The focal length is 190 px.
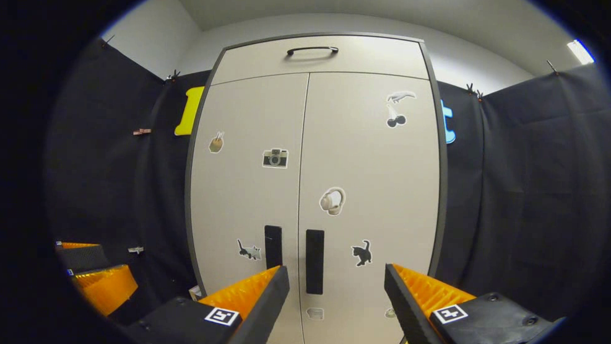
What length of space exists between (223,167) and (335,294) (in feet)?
1.26

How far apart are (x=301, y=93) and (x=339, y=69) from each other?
108mm

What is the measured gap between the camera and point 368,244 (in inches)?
11.82

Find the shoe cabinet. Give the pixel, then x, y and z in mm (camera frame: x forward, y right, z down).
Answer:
(316,198), at (328, 18, 53)

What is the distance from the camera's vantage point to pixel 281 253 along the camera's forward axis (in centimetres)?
32.9

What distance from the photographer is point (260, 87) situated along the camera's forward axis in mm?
380

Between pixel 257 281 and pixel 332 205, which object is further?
pixel 332 205

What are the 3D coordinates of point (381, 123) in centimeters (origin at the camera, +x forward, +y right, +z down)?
(31.3, 13.4, -10.5)

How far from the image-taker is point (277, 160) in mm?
350

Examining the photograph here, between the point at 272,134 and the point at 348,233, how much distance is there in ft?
0.83

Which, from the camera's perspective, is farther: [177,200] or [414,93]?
[177,200]

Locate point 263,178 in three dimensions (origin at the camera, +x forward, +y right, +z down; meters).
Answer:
(0.353, -0.081, 0.012)

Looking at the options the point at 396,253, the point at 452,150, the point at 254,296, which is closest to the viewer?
the point at 254,296

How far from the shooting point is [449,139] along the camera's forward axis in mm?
639

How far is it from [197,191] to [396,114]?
47.1cm

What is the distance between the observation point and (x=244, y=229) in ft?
1.16

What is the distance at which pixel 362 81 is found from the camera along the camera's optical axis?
0.33 m

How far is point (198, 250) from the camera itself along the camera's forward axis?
38.1 centimetres
